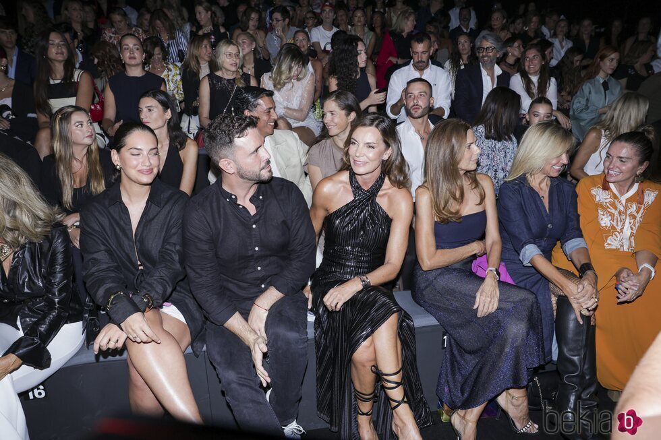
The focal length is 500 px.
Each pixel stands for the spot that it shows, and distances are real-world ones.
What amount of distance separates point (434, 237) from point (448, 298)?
1.12ft

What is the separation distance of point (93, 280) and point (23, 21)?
5.79 metres

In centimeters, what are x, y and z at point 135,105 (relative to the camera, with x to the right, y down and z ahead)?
(-171, -101, 439)

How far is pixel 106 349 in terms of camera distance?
2.36 meters

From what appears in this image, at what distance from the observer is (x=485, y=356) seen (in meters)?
2.55

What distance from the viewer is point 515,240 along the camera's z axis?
2.92 m

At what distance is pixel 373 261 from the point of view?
273 cm

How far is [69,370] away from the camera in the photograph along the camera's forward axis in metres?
2.38

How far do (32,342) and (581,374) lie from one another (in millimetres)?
2650

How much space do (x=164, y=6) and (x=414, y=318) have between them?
6.03 meters

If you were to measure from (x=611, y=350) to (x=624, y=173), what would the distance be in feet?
3.43

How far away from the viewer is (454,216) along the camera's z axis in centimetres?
278

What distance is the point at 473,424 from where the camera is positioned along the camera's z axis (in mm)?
2525

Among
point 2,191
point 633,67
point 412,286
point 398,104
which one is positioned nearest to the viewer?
point 2,191

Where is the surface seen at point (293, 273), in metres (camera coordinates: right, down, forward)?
(-0.18, 0.27, 2.51)

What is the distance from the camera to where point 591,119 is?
16.8 feet

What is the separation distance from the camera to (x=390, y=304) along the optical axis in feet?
7.79

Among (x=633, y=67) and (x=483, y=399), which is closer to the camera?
(x=483, y=399)

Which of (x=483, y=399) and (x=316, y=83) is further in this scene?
(x=316, y=83)

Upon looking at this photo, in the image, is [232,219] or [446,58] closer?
[232,219]

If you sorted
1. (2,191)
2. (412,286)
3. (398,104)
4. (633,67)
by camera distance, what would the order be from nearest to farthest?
(2,191) → (412,286) → (398,104) → (633,67)

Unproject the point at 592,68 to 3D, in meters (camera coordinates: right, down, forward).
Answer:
(2.75, -1.59, 5.24)

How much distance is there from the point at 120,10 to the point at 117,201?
4.81 metres
